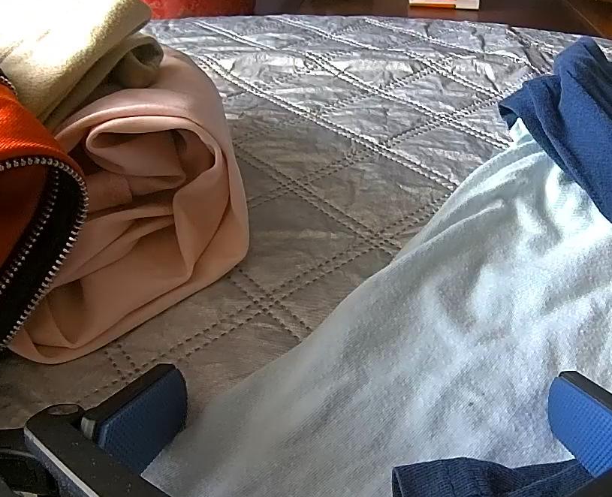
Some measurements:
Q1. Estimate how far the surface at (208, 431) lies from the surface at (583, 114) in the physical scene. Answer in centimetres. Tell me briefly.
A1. From the surface at (583, 114) to the surface at (208, 431) it is 18.2cm.

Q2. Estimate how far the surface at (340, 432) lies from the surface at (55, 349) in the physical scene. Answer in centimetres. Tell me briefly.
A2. From the surface at (55, 349) to the surface at (340, 432) it is 9.1cm.

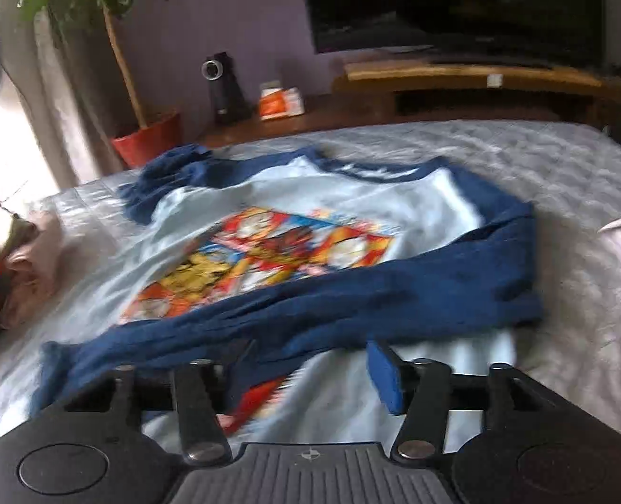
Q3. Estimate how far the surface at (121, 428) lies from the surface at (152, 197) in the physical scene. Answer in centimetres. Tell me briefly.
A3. From the surface at (152, 197) to the surface at (121, 428) it is 32.9cm.

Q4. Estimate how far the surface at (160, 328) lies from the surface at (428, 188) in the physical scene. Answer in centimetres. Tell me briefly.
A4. From the surface at (428, 188) to the surface at (160, 328) it is 25.4cm.

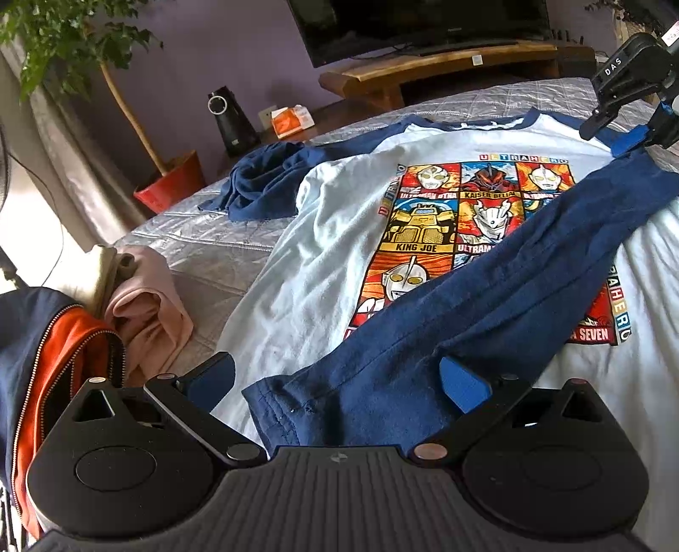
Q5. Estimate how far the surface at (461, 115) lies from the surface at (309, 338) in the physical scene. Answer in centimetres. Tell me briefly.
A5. From the surface at (309, 338) to the surface at (461, 115) it is 34.0cm.

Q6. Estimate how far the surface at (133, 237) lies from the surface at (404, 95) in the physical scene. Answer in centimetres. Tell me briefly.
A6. From the surface at (404, 95) to the surface at (133, 237) it is 82.8cm.

